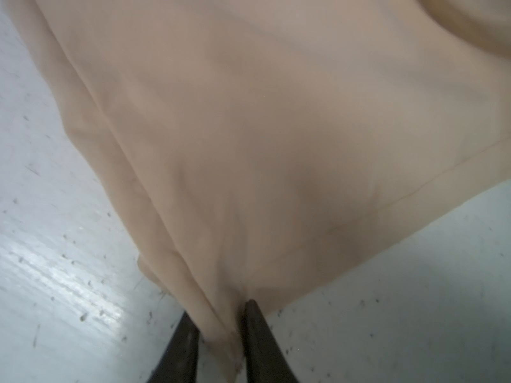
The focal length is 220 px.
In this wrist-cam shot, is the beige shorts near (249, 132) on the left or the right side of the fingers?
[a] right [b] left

a

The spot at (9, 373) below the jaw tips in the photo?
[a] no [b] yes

b

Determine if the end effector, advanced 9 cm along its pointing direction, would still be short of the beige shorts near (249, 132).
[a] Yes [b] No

b

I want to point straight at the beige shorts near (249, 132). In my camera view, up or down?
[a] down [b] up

b

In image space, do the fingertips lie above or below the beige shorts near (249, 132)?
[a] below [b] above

a

